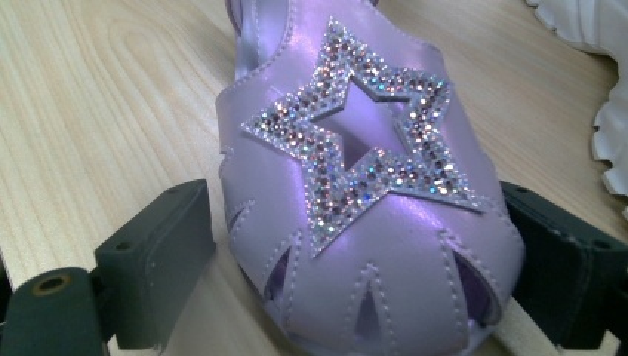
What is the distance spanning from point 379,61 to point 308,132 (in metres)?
0.021

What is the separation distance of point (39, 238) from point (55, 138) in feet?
0.132

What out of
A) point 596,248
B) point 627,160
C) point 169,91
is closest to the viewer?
point 596,248

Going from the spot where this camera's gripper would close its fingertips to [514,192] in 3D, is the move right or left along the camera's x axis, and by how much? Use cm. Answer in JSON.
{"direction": "right", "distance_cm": 3.9}

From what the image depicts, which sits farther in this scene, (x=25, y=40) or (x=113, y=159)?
(x=25, y=40)

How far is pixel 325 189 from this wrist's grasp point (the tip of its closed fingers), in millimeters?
54

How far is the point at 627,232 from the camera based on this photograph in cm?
10.2

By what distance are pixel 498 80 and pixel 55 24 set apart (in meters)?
0.206

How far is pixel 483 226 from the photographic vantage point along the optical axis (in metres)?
0.057

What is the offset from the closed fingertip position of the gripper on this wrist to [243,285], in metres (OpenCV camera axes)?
(-0.030, 0.025, -0.017)

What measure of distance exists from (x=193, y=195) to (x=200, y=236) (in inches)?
0.44

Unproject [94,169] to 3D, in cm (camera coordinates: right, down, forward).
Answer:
(-7.9, -0.3, 11.5)

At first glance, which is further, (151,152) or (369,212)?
(151,152)

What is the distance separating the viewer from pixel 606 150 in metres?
0.112

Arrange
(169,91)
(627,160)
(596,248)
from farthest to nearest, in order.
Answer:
1. (169,91)
2. (627,160)
3. (596,248)

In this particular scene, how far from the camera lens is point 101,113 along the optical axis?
0.127m

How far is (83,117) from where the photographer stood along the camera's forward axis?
4.97 inches

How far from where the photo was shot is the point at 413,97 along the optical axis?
0.064m

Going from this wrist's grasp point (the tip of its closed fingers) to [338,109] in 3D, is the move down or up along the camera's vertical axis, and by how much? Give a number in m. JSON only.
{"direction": "up", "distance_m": 0.020}

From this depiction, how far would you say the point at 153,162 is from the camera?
0.116 meters

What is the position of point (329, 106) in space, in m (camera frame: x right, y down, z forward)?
(0.003, -0.014, 0.064)

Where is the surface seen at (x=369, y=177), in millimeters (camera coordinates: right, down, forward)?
(10, 0, 58)

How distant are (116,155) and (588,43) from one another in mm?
197

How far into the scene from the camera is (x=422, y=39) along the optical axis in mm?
147

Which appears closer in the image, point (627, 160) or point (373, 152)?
point (373, 152)

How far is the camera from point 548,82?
0.134 m

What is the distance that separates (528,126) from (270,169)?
0.110 metres
